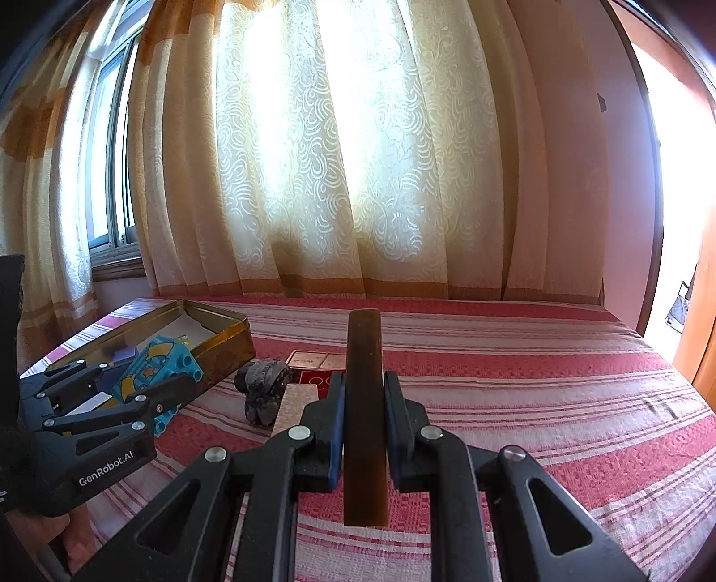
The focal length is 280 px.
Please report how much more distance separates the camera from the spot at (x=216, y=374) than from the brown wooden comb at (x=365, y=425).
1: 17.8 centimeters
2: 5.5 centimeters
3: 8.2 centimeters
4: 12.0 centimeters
1
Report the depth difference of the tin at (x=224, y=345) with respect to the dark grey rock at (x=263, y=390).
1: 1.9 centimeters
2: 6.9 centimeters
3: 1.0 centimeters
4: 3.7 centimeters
2
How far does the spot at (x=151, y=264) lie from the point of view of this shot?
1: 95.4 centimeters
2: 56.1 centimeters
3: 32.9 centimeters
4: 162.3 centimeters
2
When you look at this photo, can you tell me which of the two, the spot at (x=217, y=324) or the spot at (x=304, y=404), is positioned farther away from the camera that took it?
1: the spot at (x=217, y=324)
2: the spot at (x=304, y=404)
1
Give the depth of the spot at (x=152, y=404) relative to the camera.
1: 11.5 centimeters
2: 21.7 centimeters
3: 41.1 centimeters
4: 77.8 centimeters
1
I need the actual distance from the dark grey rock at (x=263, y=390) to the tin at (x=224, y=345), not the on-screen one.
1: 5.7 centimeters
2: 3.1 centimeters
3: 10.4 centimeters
3
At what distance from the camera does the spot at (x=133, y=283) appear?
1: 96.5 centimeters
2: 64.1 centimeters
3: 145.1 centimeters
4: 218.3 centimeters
2
